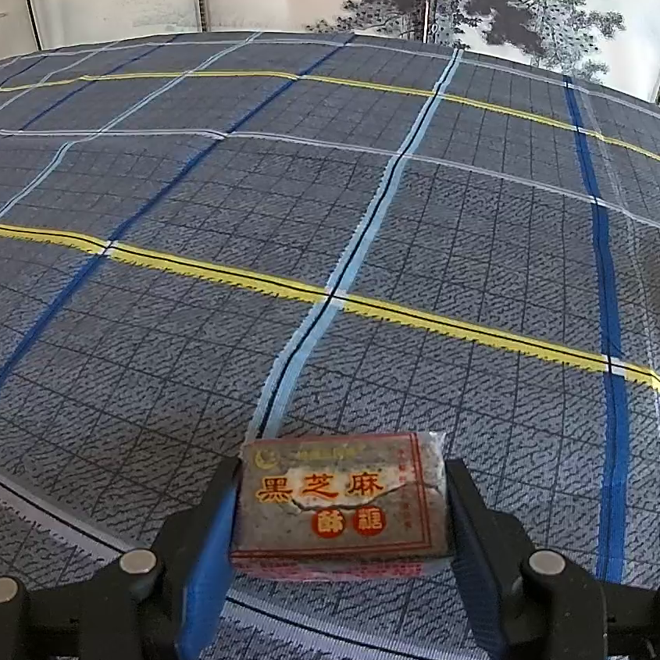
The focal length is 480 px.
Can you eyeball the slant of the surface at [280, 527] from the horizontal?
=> Roughly 5°
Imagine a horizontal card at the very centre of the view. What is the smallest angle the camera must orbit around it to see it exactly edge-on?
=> Roughly 49°
